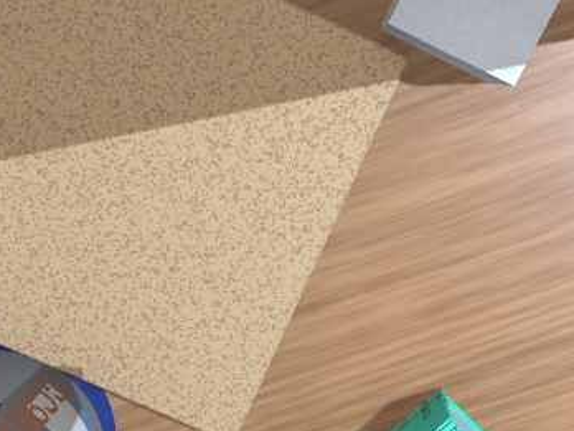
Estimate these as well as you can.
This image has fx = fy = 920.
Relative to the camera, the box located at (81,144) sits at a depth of 0.267 m.
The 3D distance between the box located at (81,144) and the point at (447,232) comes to 0.114 m.
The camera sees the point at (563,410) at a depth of 0.297 m.
